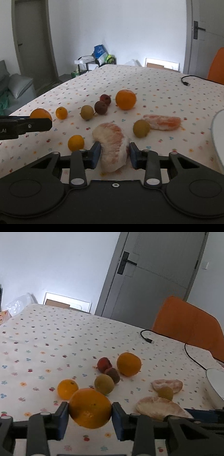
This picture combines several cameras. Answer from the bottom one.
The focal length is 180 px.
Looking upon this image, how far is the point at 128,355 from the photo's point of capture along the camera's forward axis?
300 mm

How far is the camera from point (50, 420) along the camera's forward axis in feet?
0.32

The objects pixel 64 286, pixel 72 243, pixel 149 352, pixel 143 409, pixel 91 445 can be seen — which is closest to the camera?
pixel 91 445

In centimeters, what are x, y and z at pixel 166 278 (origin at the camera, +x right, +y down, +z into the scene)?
(56.3, -67.2, 169.6)

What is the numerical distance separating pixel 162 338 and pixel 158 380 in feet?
1.06

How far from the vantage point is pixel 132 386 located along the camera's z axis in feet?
0.93

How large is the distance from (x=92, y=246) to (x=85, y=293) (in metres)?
0.47

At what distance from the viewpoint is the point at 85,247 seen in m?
1.50

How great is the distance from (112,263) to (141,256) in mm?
296

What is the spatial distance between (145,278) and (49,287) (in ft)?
3.05

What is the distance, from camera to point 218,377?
0.39 meters

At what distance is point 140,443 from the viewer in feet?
0.23

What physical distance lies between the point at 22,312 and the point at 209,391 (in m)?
0.47

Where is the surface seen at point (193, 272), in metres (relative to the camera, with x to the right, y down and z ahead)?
(0.876, -0.775, 1.684)

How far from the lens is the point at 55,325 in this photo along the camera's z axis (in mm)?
409

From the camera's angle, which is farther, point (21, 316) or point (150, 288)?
point (150, 288)

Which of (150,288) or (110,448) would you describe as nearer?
(110,448)

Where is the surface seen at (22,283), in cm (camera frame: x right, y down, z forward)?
(-85.5, -61.9, 155.3)

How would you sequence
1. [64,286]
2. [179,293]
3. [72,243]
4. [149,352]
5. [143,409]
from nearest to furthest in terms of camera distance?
[143,409] → [149,352] → [72,243] → [64,286] → [179,293]

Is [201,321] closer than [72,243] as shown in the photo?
Yes

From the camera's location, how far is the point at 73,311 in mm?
553

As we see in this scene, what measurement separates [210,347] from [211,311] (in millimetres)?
705

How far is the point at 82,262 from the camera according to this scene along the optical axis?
1561 mm
